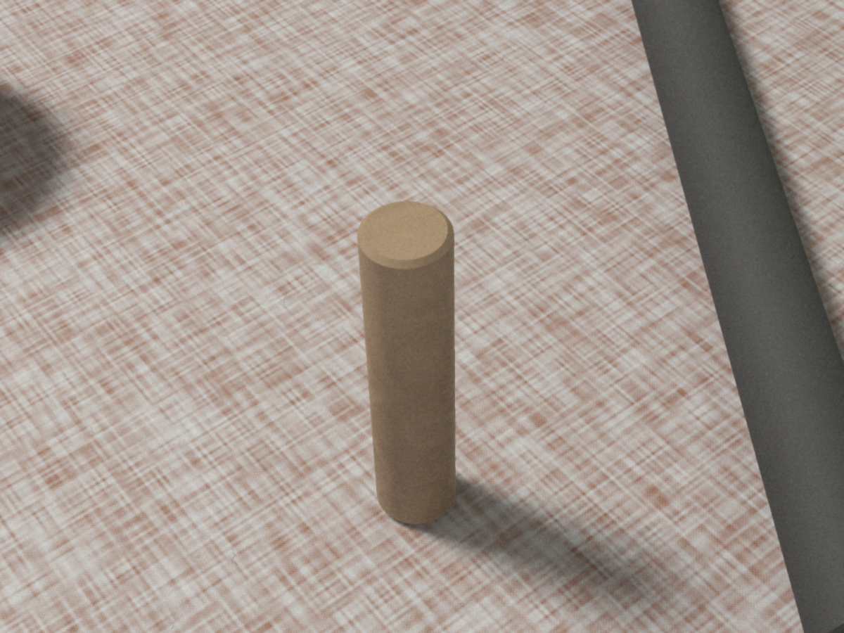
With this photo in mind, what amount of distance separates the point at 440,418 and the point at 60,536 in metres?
0.094

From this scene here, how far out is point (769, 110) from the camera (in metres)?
0.418

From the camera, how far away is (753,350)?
0.327 m

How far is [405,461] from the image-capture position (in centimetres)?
30.3

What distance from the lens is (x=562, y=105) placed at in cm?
42.1

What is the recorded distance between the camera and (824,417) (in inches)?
12.12

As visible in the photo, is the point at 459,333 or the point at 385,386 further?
the point at 459,333

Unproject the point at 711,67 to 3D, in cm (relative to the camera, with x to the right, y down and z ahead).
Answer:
(8.0, -6.9, 39.2)

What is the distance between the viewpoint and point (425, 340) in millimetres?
275

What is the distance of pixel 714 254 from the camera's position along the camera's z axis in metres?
0.352

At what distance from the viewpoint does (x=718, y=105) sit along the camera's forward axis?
1.247 ft

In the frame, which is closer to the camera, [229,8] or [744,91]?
[744,91]

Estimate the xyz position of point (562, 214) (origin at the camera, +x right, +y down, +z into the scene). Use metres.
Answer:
(0.039, -0.028, 0.390)

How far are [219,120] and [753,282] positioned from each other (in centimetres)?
16.9

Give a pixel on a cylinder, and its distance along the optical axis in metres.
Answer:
[410,356], 0.278 metres

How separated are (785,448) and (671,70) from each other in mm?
134

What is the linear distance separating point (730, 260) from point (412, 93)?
124 mm

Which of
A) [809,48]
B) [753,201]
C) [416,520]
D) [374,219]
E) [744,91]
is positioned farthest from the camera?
[809,48]
